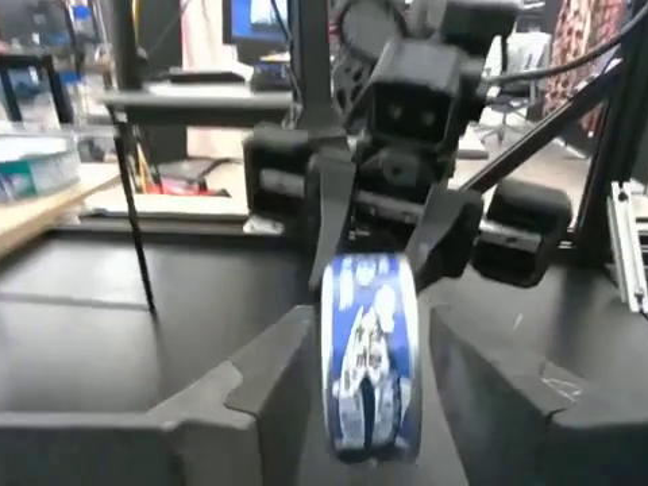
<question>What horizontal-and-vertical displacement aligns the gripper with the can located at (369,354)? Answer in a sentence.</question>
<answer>Correction is 0.001 metres left and 0.006 metres down.</answer>
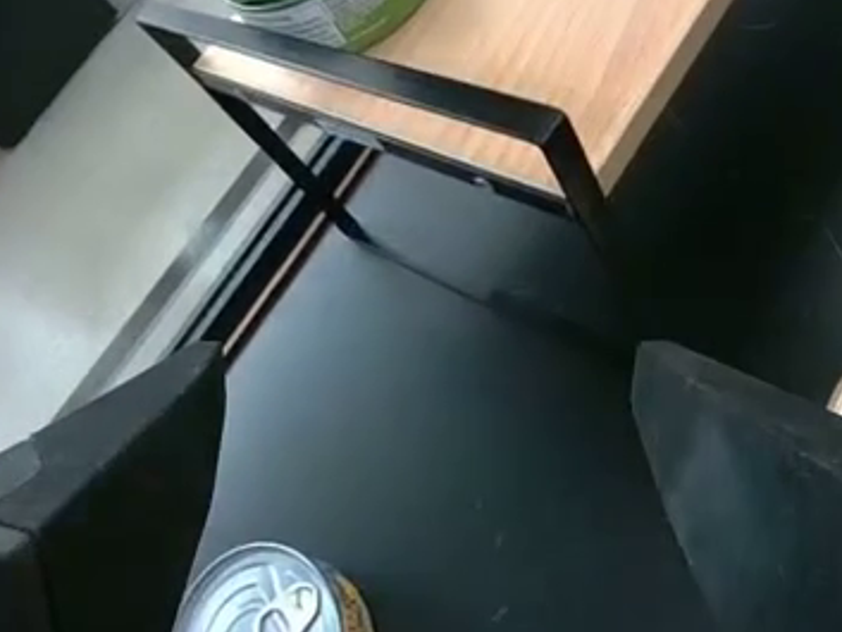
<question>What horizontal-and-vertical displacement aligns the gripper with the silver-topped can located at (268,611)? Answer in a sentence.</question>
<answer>Correction is 0.049 metres left and 0.198 metres down.</answer>
